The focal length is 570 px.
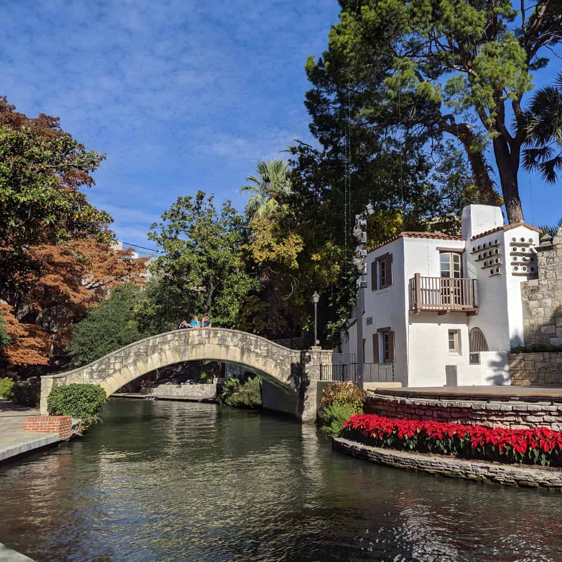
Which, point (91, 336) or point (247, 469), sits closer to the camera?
point (247, 469)

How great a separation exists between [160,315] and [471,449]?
2628 cm

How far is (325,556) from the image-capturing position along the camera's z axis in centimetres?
768

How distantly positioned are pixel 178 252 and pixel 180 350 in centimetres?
1063

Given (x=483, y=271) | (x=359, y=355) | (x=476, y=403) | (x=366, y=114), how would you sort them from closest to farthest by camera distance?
1. (x=476, y=403)
2. (x=359, y=355)
3. (x=483, y=271)
4. (x=366, y=114)

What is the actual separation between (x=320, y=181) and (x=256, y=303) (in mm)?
8773

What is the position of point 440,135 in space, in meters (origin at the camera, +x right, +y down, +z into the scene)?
(8.54, -7.78, 30.52)

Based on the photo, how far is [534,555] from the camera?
300 inches

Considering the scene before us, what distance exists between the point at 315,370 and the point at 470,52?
16520 mm

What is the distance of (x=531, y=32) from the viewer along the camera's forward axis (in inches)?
1061

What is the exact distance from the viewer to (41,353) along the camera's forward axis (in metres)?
29.7

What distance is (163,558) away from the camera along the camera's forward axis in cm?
761

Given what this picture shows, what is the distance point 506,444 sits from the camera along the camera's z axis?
40.9 ft

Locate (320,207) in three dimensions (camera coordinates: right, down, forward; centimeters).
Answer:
(218, -403, 3138)

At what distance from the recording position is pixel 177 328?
40.8m

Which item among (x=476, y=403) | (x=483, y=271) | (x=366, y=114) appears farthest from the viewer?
(x=366, y=114)

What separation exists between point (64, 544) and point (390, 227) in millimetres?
25569

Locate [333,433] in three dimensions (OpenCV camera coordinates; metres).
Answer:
(1.70, 4.97, 18.52)

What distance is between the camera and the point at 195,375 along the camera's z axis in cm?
4853

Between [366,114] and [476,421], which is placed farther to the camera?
[366,114]

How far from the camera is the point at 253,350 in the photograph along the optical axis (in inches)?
1053

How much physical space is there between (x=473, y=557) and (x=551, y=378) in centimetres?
1479

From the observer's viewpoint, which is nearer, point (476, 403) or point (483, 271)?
point (476, 403)
